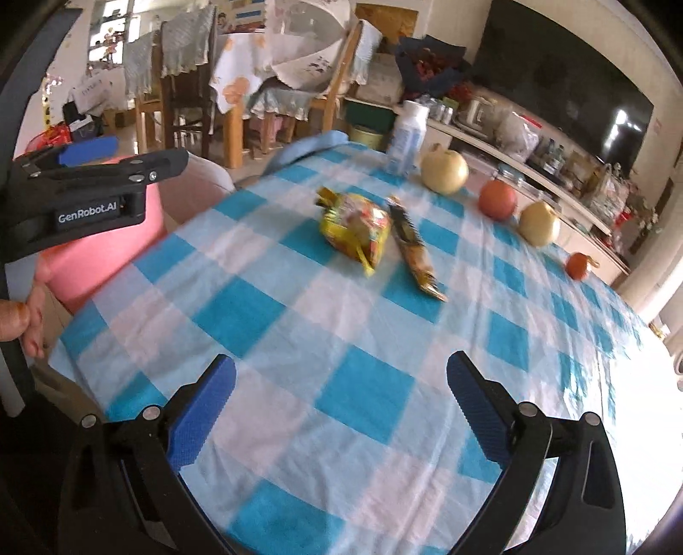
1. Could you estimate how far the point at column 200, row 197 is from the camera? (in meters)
approximately 0.316 m
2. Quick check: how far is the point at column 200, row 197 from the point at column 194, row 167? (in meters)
approximately 0.052 m
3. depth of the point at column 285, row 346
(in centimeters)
approximately 17.7 cm
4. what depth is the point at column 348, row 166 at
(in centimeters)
approximately 40.9 cm
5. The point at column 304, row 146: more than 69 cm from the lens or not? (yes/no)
no
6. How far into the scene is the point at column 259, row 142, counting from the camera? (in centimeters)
approximately 151.5 cm
